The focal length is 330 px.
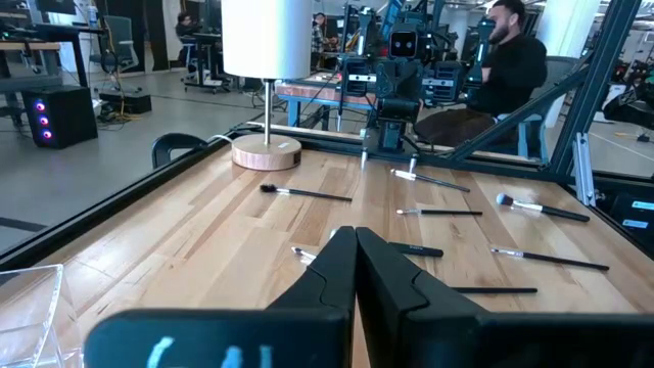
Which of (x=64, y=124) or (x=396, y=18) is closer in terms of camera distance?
(x=396, y=18)

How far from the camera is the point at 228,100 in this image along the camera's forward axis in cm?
548.1

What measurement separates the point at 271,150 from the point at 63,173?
117.46 inches

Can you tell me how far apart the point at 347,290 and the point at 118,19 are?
5.899 m

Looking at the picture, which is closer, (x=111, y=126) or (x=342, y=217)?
(x=342, y=217)

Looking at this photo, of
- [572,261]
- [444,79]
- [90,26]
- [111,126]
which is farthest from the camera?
[90,26]

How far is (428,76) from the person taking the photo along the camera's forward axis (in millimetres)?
539

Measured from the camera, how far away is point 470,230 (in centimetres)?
47.9

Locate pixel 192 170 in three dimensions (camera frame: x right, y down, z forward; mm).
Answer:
(-250, -32, 602)

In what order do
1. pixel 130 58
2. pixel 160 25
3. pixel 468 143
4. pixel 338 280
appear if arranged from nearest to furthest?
pixel 338 280, pixel 468 143, pixel 130 58, pixel 160 25

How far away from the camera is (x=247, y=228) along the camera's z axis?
1.424 feet

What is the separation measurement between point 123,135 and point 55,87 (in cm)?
74.0

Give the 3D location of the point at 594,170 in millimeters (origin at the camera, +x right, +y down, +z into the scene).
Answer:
(592, -40, 732)

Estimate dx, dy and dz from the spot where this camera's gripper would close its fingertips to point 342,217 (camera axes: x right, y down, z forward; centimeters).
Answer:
(0.9, 2.4, 37.5)

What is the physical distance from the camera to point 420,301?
0.061m

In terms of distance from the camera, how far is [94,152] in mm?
3211

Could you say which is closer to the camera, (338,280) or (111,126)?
(338,280)

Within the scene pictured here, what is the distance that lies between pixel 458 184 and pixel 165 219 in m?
0.514

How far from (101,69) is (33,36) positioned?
0.956 m

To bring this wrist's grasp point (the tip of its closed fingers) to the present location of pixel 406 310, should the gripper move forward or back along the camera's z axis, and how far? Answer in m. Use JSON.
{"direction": "back", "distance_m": 0.049}

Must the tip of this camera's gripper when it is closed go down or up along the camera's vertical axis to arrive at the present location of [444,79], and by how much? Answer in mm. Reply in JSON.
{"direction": "up", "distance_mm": 196}

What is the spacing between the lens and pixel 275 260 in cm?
37.8

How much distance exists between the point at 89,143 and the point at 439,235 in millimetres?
4034

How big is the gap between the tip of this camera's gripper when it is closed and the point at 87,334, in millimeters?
279

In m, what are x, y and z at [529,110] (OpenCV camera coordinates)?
(0.406, -0.156, 0.666)

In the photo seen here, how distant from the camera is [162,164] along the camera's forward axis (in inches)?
25.32

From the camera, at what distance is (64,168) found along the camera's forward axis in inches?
111.72
